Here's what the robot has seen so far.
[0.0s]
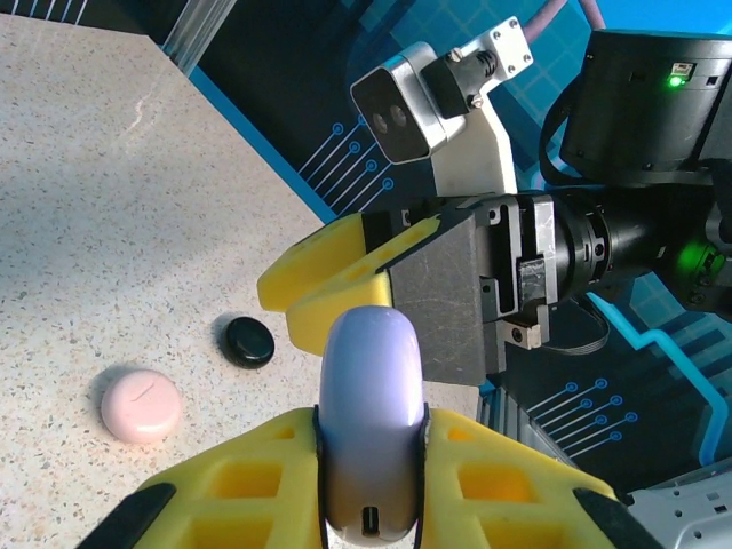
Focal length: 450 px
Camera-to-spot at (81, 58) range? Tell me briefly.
Somewhere near 48.8 cm.
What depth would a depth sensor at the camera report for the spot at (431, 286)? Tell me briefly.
14.3 cm.
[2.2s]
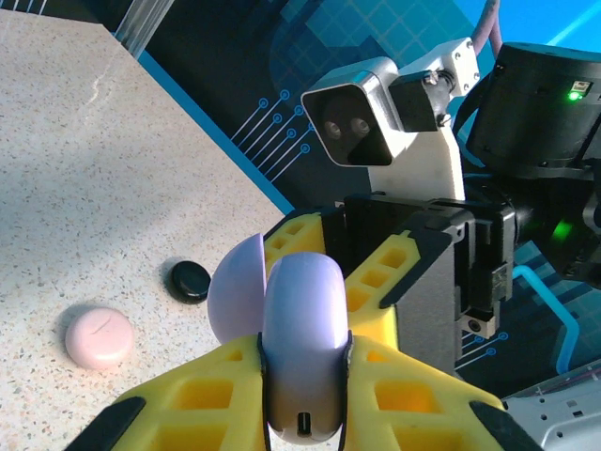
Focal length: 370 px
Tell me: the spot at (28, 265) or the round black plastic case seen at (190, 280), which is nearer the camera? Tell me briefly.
Pretty sure it's the spot at (28, 265).
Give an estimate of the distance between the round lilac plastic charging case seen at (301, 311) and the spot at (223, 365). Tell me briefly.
It comes to 1.9 cm.
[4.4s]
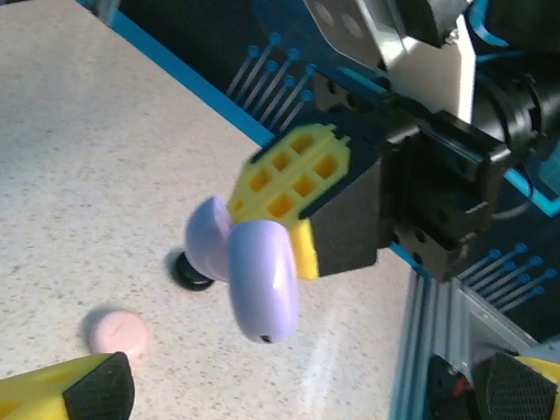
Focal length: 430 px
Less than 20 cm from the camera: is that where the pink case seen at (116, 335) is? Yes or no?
no
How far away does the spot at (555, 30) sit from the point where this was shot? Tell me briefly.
17.6 cm or so.
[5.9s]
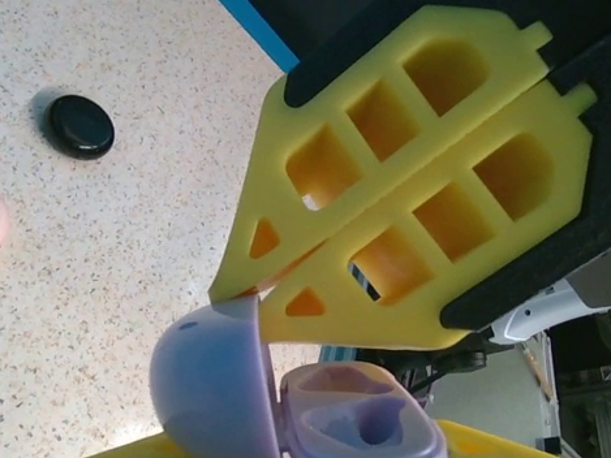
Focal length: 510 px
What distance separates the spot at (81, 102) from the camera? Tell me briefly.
Maybe 37.6 cm.
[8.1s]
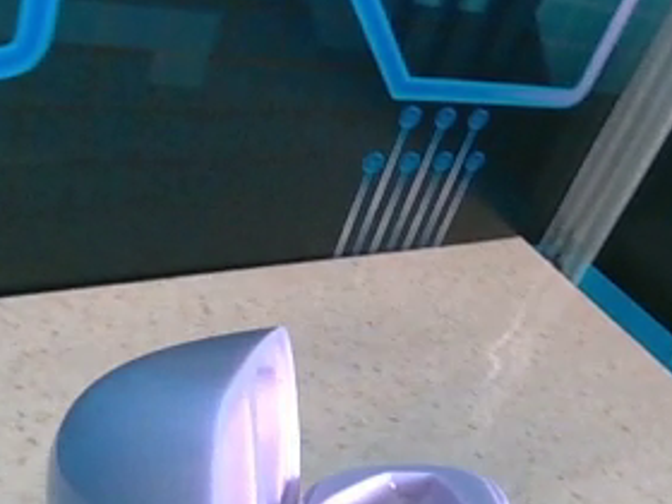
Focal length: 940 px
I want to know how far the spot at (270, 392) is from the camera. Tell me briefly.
The spot at (270, 392) sits about 8.5 cm away.
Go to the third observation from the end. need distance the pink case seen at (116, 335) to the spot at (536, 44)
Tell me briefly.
approx 37.0 cm
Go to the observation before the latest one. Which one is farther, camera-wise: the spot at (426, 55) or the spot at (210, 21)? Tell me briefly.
Farther: the spot at (210, 21)
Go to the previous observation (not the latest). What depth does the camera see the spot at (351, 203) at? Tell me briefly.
Roughly 7.8 cm.
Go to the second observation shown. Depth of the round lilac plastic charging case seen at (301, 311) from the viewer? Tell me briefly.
About 7.8 cm.
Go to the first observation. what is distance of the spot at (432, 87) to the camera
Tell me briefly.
Maybe 17.6 cm.
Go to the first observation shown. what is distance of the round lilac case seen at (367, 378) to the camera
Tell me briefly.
Around 7.8 cm.
